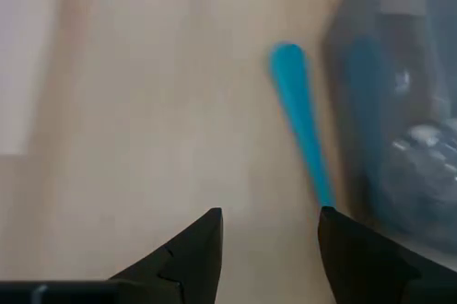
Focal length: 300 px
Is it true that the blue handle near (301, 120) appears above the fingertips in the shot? Yes.
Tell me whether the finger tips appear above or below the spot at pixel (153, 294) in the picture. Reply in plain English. The finger tips appear above the spot at pixel (153, 294) in the picture.
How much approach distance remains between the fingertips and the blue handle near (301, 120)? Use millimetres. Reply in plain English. The approach depth from the fingertips to the blue handle near (301, 120) is about 45 millimeters.
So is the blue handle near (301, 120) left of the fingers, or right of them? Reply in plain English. Aligning the TCP with the blue handle near (301, 120) requires a shift to the right.
